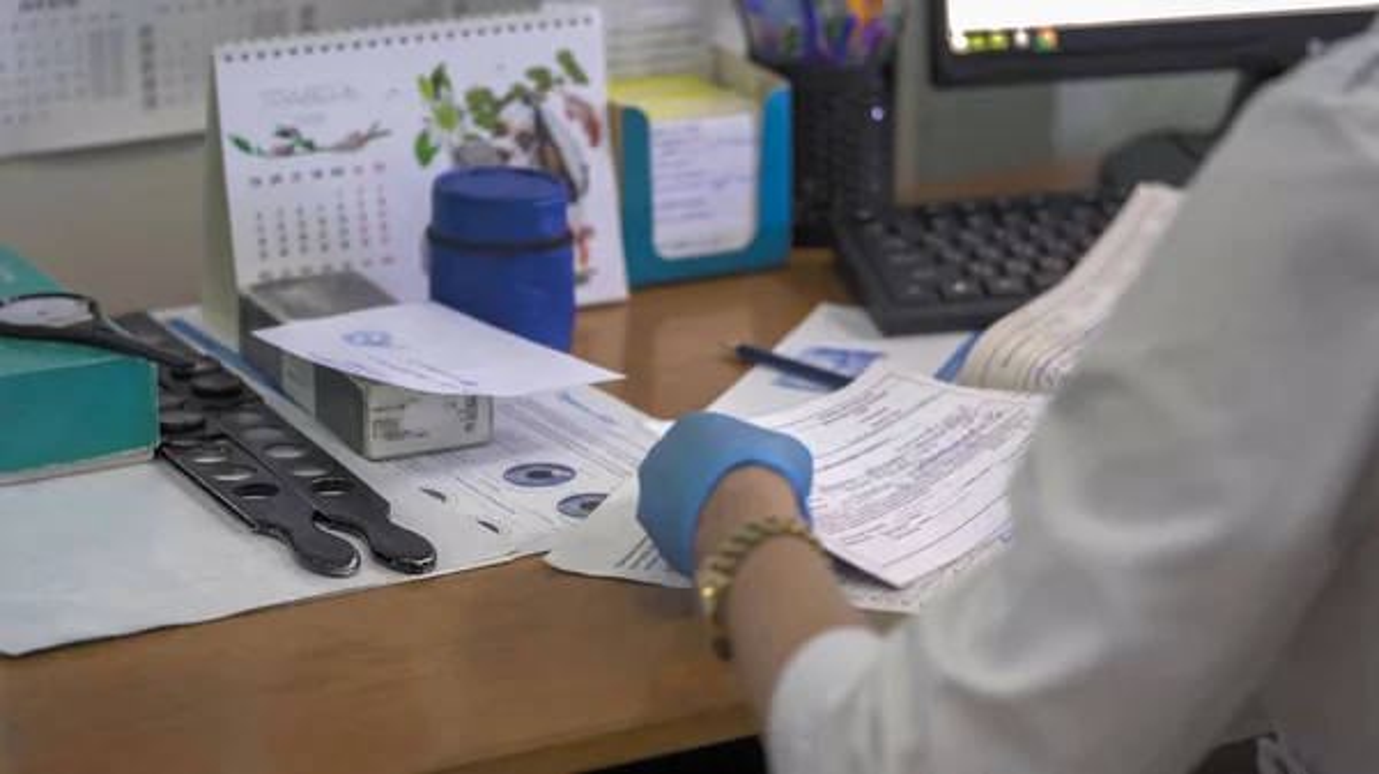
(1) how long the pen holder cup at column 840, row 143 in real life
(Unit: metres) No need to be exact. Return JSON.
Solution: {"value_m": 0.1}
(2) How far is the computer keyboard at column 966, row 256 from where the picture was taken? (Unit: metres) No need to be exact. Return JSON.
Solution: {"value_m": 1.8}
